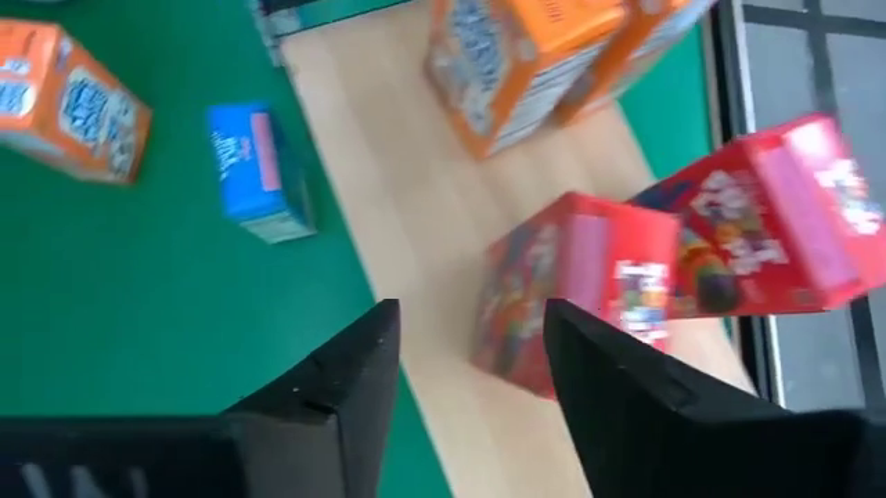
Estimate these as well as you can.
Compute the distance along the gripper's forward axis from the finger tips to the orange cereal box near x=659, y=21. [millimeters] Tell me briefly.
119 millimetres forward.
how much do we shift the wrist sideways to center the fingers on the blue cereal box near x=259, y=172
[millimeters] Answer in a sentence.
I'd say 129 millimetres to the left.
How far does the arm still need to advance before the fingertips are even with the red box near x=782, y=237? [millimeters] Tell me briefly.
65 millimetres in the pointing direction.
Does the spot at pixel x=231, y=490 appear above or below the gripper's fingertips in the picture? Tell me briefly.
In the picture, the spot at pixel x=231, y=490 is below the gripper's fingertips.
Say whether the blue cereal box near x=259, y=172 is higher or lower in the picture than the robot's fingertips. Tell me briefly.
In the picture, the blue cereal box near x=259, y=172 appears higher than the robot's fingertips.
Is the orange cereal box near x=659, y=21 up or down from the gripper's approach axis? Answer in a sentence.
It's up in the gripper's frame.
